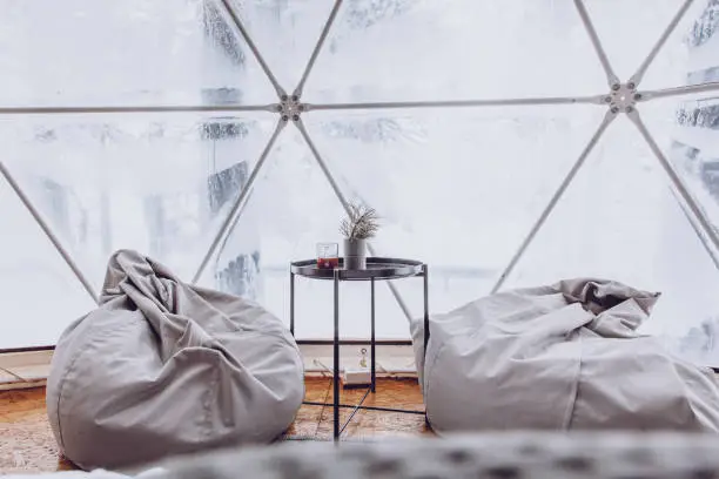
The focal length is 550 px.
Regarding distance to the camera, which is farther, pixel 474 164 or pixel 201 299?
pixel 474 164

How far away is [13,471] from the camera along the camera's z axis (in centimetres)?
197

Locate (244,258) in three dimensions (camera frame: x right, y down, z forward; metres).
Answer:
(-0.75, 0.13, 3.62)

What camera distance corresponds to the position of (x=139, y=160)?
11.6ft

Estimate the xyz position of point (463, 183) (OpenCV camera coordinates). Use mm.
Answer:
(660, -354, 3523)

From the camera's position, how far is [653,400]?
1.79m

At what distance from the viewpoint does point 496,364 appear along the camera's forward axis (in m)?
2.06

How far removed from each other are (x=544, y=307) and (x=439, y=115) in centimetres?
147

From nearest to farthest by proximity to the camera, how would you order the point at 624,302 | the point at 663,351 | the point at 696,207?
the point at 663,351 < the point at 624,302 < the point at 696,207

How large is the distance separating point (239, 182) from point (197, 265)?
61cm

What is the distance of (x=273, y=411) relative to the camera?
2.08m

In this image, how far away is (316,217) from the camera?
359cm

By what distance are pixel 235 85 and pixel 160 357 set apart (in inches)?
75.4

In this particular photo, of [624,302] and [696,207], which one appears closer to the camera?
[624,302]

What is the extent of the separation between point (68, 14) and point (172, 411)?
2.68 metres

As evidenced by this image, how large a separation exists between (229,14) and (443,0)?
1.27m

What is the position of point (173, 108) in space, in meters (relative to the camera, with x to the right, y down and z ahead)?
(-1.11, -0.78, 3.32)

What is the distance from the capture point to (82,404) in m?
1.85

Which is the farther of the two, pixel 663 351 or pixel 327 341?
pixel 327 341

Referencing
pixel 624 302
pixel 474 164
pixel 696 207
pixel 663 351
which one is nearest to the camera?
pixel 663 351

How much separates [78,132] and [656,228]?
355 centimetres

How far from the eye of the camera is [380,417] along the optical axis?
254 cm

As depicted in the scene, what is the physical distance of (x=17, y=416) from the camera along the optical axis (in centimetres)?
261
